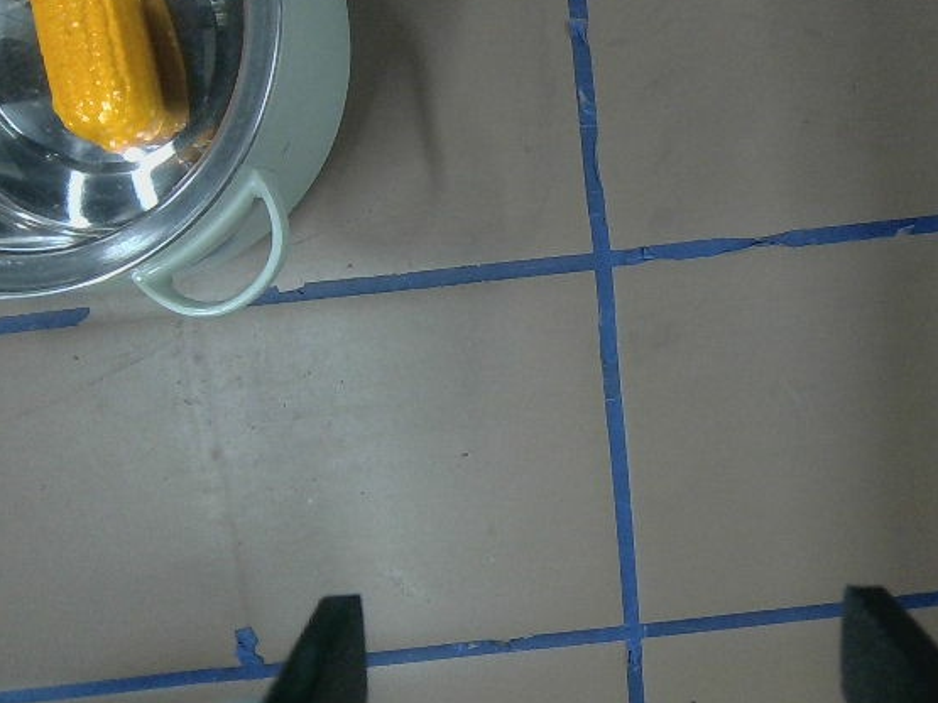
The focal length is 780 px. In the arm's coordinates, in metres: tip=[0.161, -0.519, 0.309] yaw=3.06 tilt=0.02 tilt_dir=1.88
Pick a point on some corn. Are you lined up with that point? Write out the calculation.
Corn: pixel (102, 38)
Where the gripper would land: (557, 365)
Offset right in the image: about -0.200 m
Offset up in the image: about 0.167 m
Image right, in the arm's axes = (cos(yaw), sin(yaw)) = (cos(3.06), sin(3.06)) = (-0.997, 0.082)
Image up, in the arm's axes = (-sin(yaw), cos(yaw)) = (-0.082, -0.997)
Move = offset right * image right + offset up * image up = -0.200 * (-0.997, 0.082) + 0.167 * (-0.082, -0.997) = (0.186, -0.183) m
Target = tip + move = (0.161, -0.519) + (0.186, -0.183) = (0.347, -0.702) m
Distance to move = sqrt(0.186^2 + (-0.183)^2) = 0.261 m
Lined up (within 0.02 m)? 0.261 >= 0.02, so no
